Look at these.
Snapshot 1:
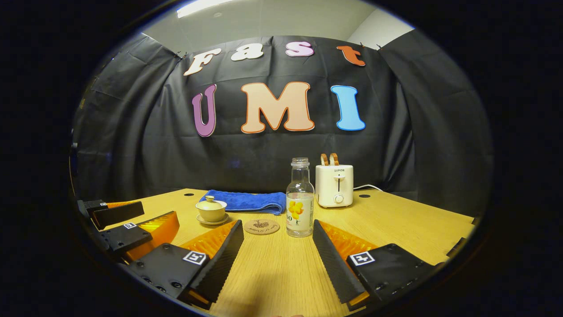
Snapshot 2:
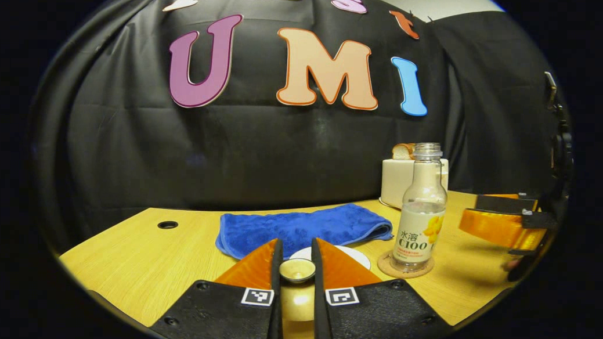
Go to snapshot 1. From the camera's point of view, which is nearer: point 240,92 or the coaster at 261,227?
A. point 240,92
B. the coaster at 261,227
B
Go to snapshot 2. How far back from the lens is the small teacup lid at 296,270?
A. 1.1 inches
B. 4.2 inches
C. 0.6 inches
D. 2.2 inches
B
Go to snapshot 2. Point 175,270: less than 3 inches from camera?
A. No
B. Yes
A
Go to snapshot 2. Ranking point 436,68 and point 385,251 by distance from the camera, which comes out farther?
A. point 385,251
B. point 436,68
B
